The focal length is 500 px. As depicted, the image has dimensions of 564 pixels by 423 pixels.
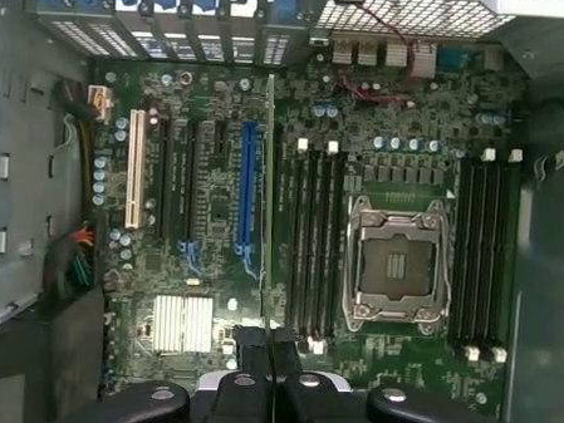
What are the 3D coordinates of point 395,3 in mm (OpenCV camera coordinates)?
(62, -115, 272)

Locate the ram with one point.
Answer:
(271, 207)

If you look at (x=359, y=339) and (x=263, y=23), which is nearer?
(x=263, y=23)

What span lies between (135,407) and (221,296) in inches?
11.20

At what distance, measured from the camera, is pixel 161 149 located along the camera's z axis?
35.3 centimetres

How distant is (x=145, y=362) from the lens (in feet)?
1.23

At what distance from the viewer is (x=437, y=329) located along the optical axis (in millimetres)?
390

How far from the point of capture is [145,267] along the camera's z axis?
37.0 cm

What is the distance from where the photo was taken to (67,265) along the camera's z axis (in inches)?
12.00

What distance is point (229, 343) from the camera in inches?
14.86

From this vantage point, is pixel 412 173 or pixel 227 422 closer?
pixel 227 422

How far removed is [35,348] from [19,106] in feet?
0.42

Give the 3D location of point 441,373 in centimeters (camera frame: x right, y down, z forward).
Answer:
(12.2, 12.4, 39.4)

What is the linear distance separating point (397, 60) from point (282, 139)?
0.10m

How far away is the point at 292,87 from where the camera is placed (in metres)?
0.37

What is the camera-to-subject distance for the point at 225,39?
290 mm

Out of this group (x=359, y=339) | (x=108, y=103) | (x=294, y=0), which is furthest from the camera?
(x=359, y=339)

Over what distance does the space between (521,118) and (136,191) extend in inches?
11.49
